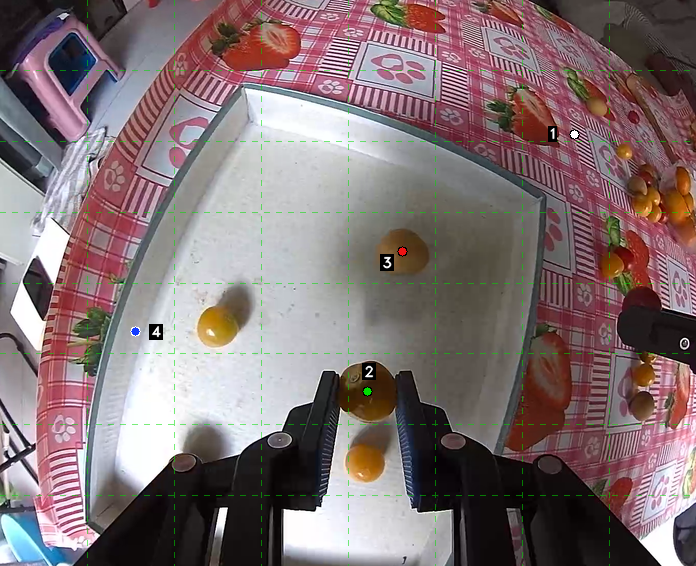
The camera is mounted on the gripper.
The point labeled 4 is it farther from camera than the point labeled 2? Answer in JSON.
{"value": true}
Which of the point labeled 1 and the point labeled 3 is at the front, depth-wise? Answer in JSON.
{"value": "point labeled 3"}
